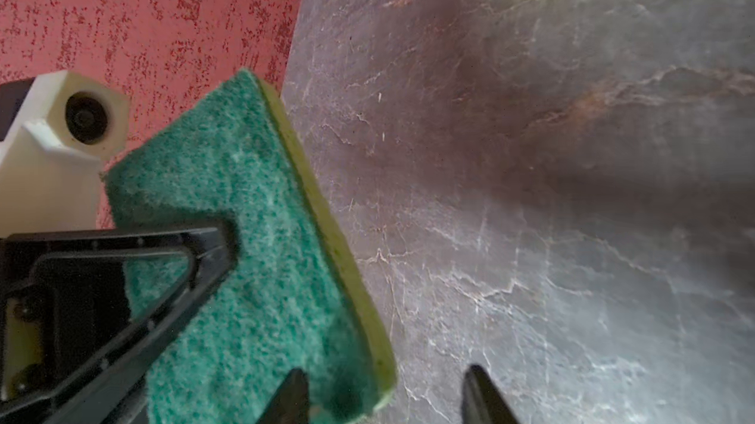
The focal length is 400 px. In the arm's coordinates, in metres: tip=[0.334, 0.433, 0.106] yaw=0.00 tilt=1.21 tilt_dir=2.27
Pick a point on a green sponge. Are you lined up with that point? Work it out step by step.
Green sponge: at (289, 312)
Spot straight below the gripper: (394, 385)
Error right in the picture: about -0.024 m
Error up in the picture: about 0.016 m
Picture right, in the arm's axes = (cos(yaw), sin(yaw)) = (cos(0.00), sin(0.00)) = (1.000, 0.000)
Picture up, in the arm's axes = (-sin(yaw), cos(yaw)) = (0.000, 1.000)
Move = error right * picture right + error up * picture up = -0.024 * (1.000, 0.000) + 0.016 * (0.000, 1.000) = (-0.024, 0.016) m
New position = tip + move = (0.334, 0.433) + (-0.024, 0.016) = (0.310, 0.449) m
Length of the move = sqrt((-0.024)^2 + 0.016^2) = 0.029 m
Lined up (within 0.02 m)? 0.029 >= 0.02, so no
